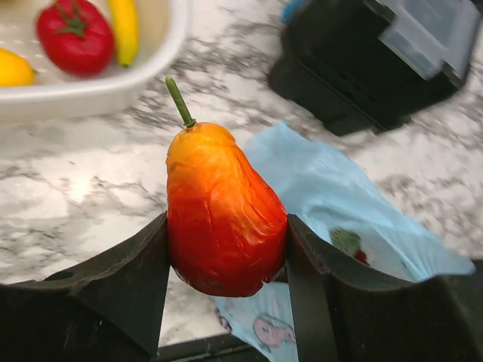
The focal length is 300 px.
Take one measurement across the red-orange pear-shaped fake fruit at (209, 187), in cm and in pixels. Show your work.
Actual size ≈ 4.4 cm
Opposite edges: (166, 188), (268, 186)
Size in the image = √((268 - 166)² + (188 - 186)²) = 102 px
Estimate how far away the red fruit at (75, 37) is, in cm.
33.1
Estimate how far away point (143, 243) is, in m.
0.103
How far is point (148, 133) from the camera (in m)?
0.398
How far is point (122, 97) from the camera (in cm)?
33.9
